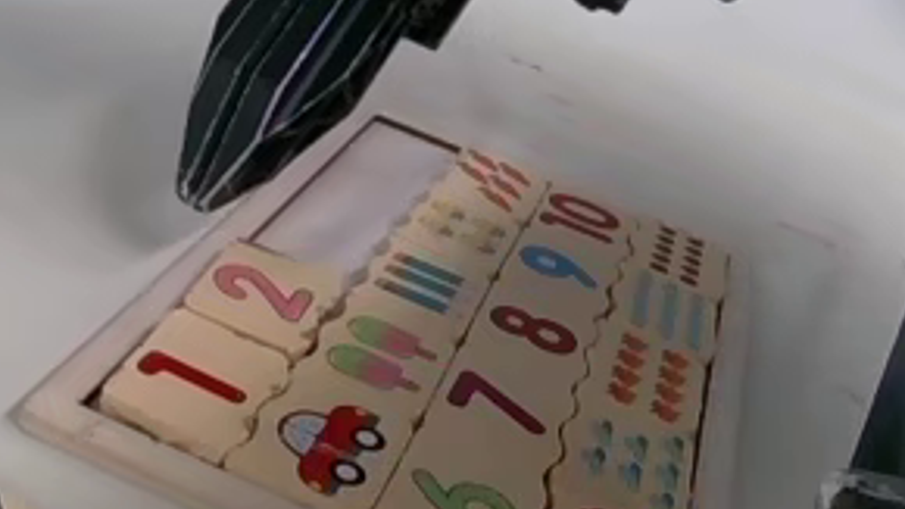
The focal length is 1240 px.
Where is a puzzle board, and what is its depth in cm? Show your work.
Pixel: (435, 370)
Edges: (176, 266), (728, 490)
Apparent size = √((728 − 176)² + (490 − 266)²) = 596 px
Physical size ≈ 12.9 cm
Depth = focal length × physical size / apparent size = 1240 × 12.9 / 596 = 26.8 cm
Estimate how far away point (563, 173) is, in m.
0.39
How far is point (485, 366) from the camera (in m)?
0.27
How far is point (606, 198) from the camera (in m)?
0.37
